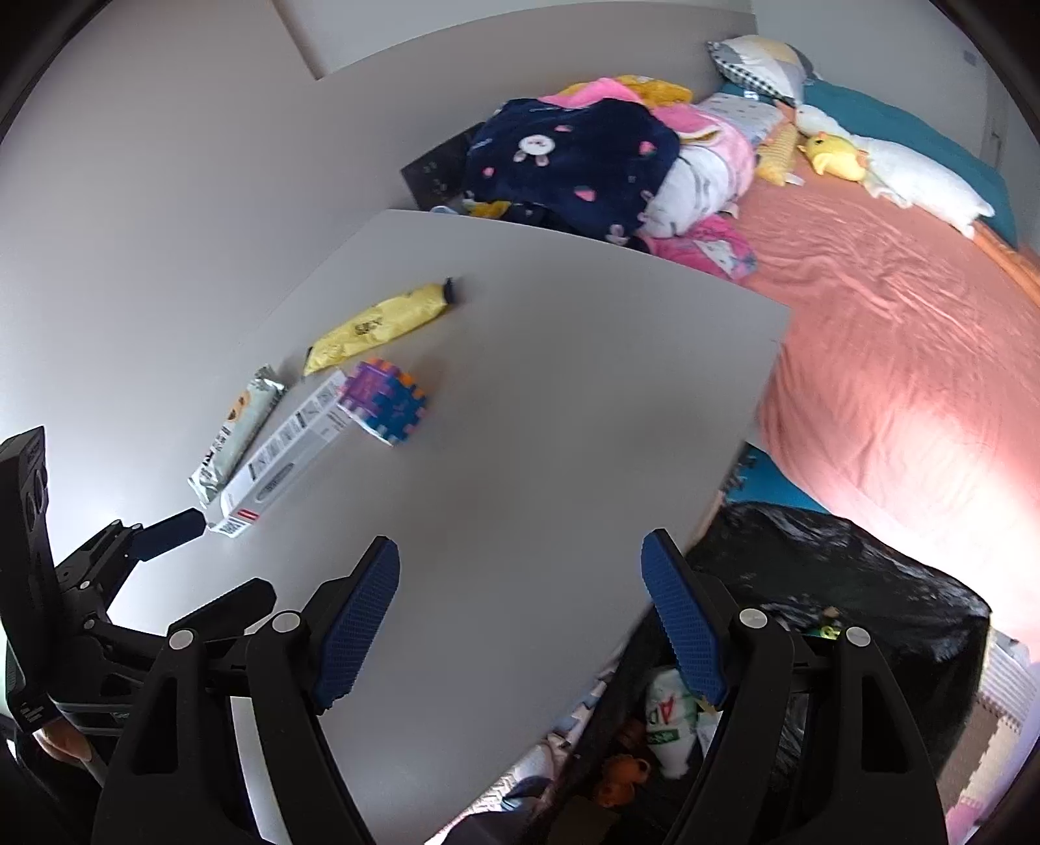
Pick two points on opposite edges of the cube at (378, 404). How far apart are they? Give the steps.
Real span: about 4.1 cm
Opposite edges: (363, 427), (401, 371)
Span in pixels = sqrt((401 - 363)^2 + (427 - 371)^2) = 68 px
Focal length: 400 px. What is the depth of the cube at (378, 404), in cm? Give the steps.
Distance from the camera = focal length * real span / span in pixels = 400 * 4.1 / 68 = 24.1 cm
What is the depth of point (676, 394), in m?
0.218
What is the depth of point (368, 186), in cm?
42.1
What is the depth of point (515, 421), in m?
0.238
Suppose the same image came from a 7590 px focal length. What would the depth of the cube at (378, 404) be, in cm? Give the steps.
Distance from the camera = focal length * real span / span in pixels = 7590 * 4.1 / 68 = 457.6 cm
